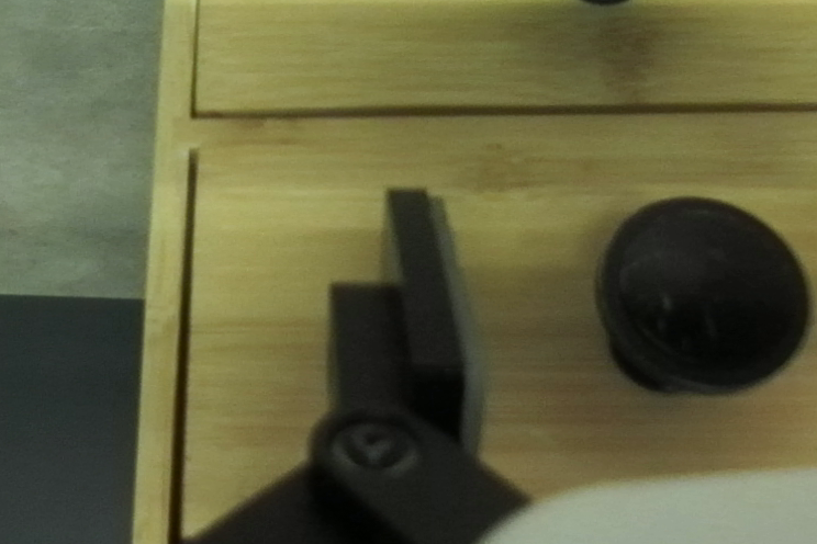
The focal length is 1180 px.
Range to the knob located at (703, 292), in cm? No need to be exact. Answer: It's roughly 18cm from the lens.
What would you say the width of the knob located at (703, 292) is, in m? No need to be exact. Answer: I'd estimate 0.03m.
